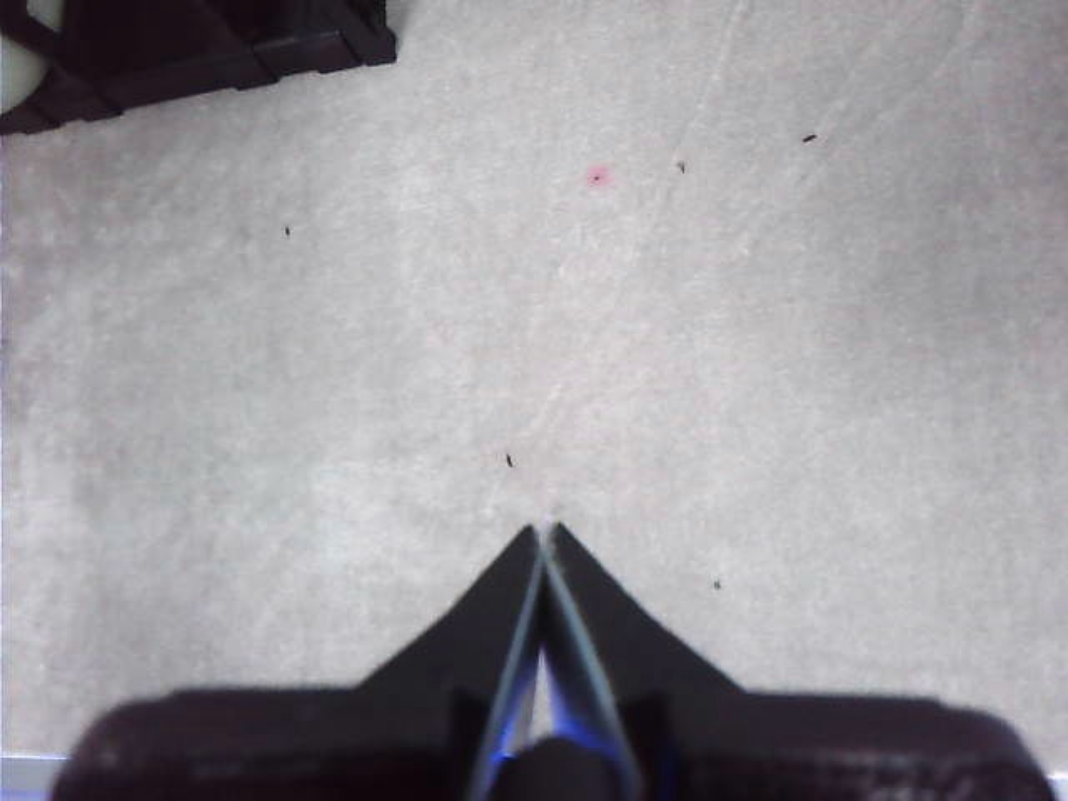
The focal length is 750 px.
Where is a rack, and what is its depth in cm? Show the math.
Pixel: (202, 40)
Edge pixels: (34, 67), (359, 67)
Span in the image = 359 - 34 = 325 px
Real span ~ 16.7 cm
Distance from the camera = focal length * real span / span in the image = 750 * 16.7 / 325 = 38.5 cm
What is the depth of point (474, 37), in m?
0.358
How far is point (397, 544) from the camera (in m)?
0.345
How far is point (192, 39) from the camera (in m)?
0.380
